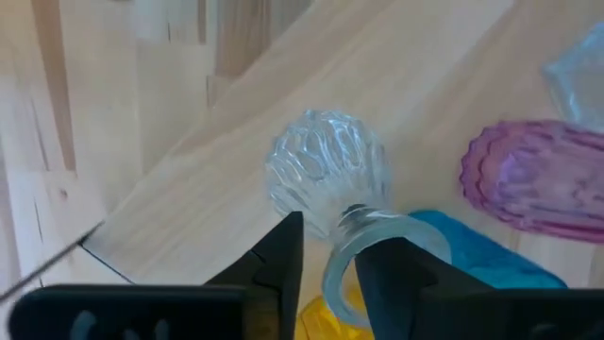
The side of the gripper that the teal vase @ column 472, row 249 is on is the right.
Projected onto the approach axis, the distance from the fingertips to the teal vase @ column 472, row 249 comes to 3.5 cm.
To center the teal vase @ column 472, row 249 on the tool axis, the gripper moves 7.5 cm right and 3.4 cm down.
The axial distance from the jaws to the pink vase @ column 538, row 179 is 5.2 cm.
